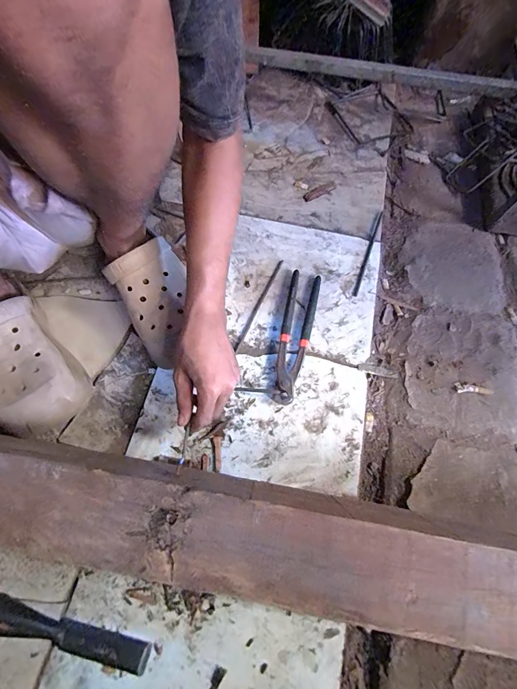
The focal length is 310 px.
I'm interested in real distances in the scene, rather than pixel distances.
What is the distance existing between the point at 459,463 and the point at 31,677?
55.5 cm

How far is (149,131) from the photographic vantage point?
0.189 meters

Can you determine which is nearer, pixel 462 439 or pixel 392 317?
pixel 462 439

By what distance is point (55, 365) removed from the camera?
386 mm

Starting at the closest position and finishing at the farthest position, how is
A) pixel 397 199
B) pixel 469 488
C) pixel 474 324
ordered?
pixel 469 488, pixel 474 324, pixel 397 199

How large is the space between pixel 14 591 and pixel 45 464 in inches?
7.42

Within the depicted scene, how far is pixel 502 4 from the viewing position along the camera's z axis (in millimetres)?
679

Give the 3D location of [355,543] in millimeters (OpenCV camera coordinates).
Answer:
(85, 174, 272)

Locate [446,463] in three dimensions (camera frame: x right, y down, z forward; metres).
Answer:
(0.256, 0.162, 0.426)

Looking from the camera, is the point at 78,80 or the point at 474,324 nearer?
the point at 78,80

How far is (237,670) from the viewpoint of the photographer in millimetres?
336

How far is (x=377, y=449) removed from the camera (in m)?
0.444

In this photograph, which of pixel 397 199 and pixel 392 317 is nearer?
pixel 392 317

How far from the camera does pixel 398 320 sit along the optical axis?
51.7cm

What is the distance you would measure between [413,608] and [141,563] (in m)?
0.231

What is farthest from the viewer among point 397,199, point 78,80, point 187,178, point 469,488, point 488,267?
point 397,199

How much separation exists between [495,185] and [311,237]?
390mm

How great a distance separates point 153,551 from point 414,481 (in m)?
0.331

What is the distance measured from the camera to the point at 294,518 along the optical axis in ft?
0.901

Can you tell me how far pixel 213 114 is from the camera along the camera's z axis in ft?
0.974

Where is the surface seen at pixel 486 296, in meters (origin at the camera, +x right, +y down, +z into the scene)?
(0.392, -0.083, 0.536)

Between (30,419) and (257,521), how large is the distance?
11.32 inches

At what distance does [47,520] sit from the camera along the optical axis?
0.279 metres
